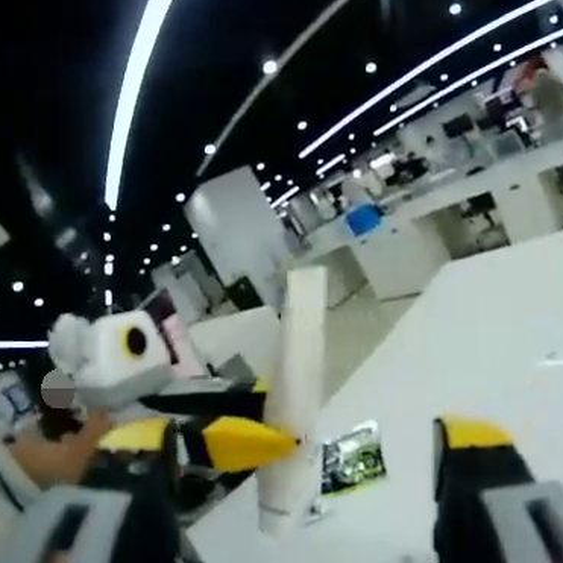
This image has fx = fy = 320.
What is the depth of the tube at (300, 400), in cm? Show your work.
Physical size ≈ 3.1 cm
Opposite edges: (266, 399), (324, 401)
Size in pixels = √((324 − 266)² + (401 − 399)²) = 58 px
Distance = focal length × physical size / size in pixels = 320 × 3.1 / 58 = 17.1 cm
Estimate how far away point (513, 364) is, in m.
0.456
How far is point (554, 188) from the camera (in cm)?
197.8
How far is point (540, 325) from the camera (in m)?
0.489
